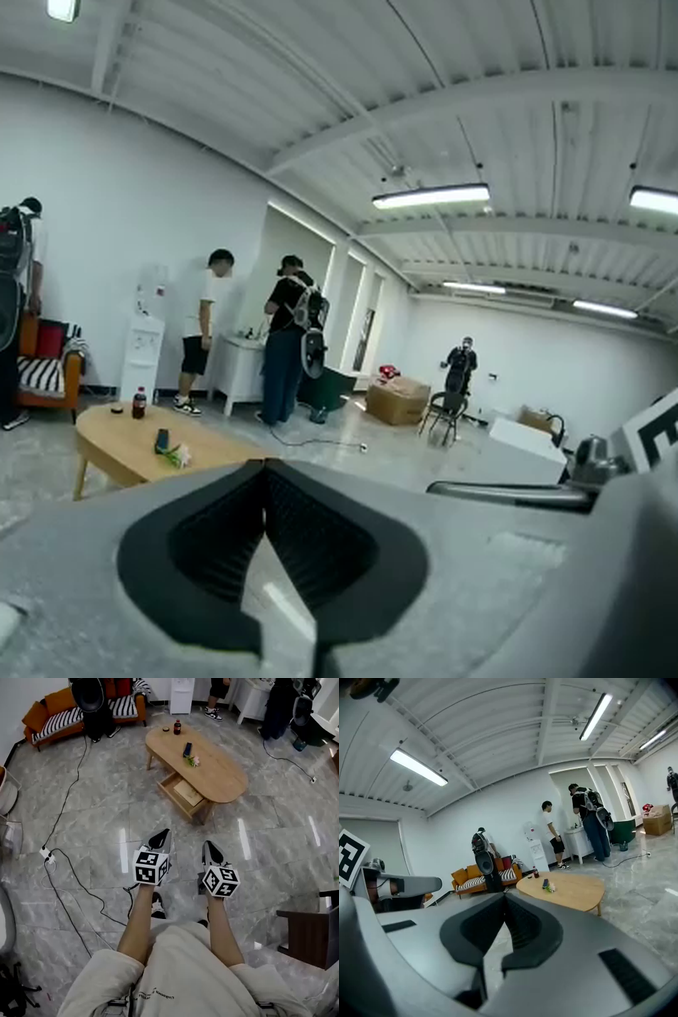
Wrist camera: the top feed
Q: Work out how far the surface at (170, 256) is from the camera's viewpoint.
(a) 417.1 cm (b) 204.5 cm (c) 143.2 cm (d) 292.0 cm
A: b
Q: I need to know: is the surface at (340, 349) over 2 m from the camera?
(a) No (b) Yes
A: b
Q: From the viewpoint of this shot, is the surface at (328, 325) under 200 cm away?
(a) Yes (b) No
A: b
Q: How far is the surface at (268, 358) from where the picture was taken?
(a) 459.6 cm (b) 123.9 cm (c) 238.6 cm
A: c
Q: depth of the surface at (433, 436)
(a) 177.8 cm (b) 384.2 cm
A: b
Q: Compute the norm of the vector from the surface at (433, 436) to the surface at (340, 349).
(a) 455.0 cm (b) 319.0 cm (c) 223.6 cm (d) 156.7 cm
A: c
